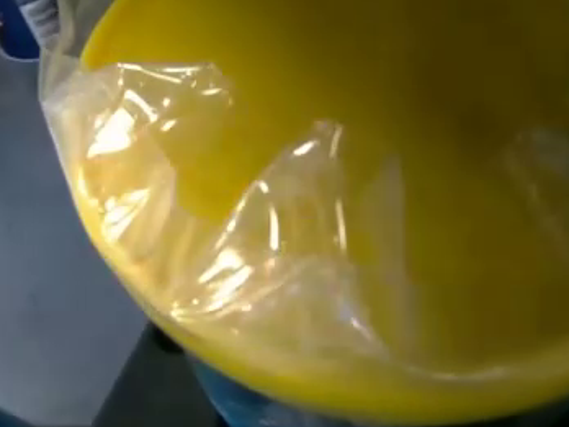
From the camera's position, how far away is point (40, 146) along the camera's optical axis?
1.229ft

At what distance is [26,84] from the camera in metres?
0.413

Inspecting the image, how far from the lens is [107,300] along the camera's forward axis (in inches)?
11.83

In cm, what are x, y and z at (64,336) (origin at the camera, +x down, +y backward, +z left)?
(6.5, -29.0, 11.6)

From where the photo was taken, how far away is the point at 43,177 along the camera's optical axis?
35.8 cm

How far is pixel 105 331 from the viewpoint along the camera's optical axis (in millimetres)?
290

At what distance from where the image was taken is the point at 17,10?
0.383m

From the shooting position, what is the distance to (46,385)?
0.900ft

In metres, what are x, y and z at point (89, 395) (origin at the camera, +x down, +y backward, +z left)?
(0.090, -0.269, 0.096)

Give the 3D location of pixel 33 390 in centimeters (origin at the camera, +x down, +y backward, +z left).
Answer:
(8.9, -27.3, 12.5)

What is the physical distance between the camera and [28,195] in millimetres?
350

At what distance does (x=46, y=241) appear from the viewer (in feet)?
1.074
